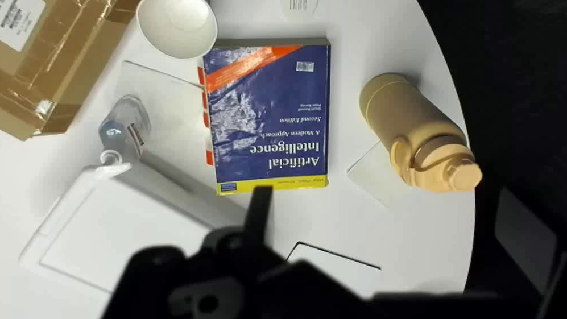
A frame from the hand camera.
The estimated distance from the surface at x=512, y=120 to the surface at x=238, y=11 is 1365 millimeters.
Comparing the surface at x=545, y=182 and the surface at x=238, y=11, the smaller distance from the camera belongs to the surface at x=238, y=11.
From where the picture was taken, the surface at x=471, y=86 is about 1498 millimeters away.
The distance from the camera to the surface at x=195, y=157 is 701 millimeters.
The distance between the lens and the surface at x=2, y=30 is 543 millimeters.
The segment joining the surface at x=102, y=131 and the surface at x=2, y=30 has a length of 168 millimeters.
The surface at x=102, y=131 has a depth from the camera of 572 millimeters.
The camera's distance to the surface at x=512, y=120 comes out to 1575 millimeters.
